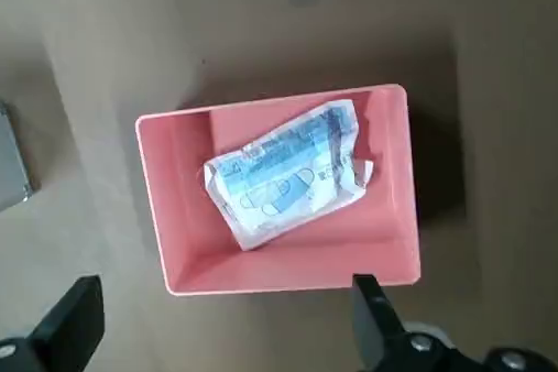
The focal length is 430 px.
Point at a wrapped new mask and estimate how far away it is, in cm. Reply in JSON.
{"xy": [287, 174], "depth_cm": 58.2}
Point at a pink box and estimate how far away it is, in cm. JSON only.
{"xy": [396, 243], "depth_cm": 58.8}
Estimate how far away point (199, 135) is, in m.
0.621
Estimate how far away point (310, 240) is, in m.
0.626
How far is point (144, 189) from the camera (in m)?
0.652
